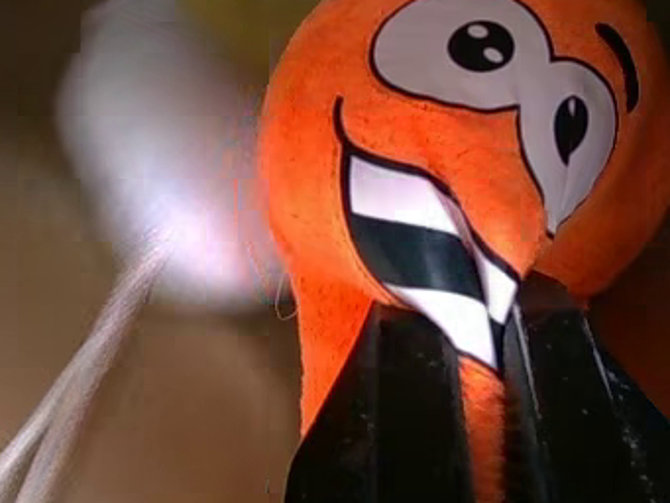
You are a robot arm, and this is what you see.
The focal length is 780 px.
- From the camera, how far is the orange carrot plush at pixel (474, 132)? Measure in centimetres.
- 8.3cm
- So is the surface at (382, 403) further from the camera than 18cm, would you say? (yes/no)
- no
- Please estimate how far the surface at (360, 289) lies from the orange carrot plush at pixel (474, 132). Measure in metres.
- 0.021m
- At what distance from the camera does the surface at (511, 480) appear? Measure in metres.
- 0.075m
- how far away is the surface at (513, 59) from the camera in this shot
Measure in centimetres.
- 8.8cm
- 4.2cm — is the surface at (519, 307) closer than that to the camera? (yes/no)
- no
